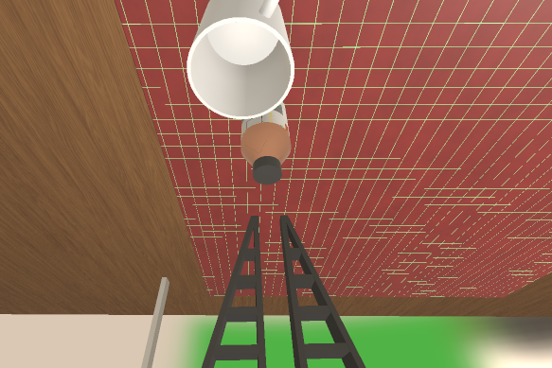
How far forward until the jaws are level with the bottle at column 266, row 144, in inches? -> 5.9in.
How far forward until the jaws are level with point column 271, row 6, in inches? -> 6.2in.
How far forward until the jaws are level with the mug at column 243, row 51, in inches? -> 9.8in.
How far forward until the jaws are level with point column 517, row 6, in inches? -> 9.7in.
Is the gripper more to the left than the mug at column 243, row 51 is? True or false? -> false
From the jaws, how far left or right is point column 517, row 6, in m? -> That's 0.275m right.
